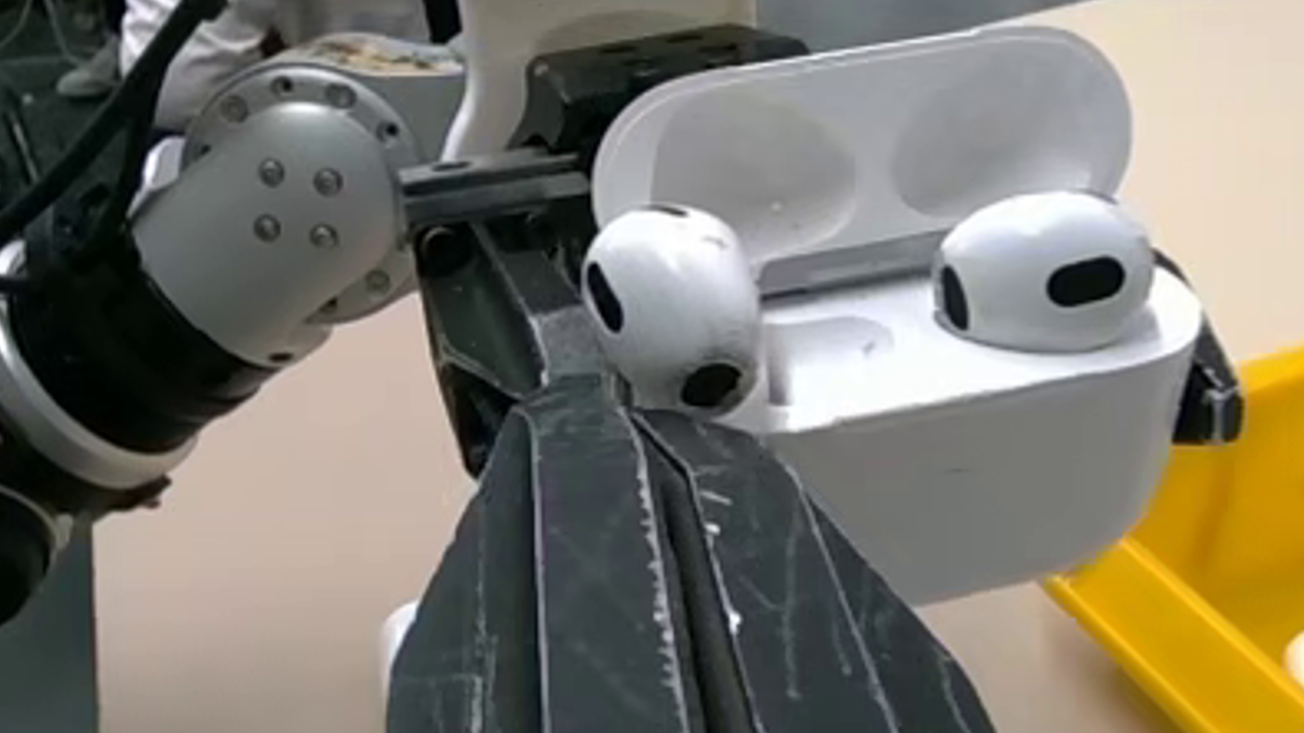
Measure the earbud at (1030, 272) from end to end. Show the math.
Real span ≈ 1.9 cm
Edge pixels: (935, 272), (1153, 272)
Apparent span = 1153 − 935 = 218 px
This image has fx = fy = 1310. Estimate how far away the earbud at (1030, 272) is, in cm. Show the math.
Distance from the camera = focal length × real span / apparent span = 1310 × 1.9 / 218 = 11.4 cm
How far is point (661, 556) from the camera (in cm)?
7.1
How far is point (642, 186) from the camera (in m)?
0.13
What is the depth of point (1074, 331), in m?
0.12
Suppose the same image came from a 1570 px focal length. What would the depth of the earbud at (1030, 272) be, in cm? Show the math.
Distance from the camera = focal length × real span / apparent span = 1570 × 1.9 / 218 = 13.7 cm
